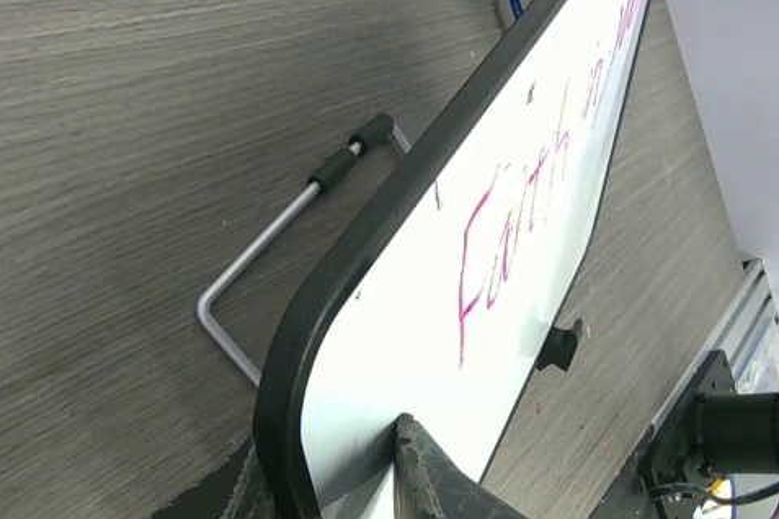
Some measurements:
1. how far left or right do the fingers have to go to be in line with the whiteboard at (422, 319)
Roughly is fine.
The left-right offset of the whiteboard at (422, 319) with respect to the end effector is 2 centimeters right.
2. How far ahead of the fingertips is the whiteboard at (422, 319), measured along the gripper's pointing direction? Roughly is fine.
Looking down the gripper's axis, the fingertips are behind the whiteboard at (422, 319) by 1 centimeter.
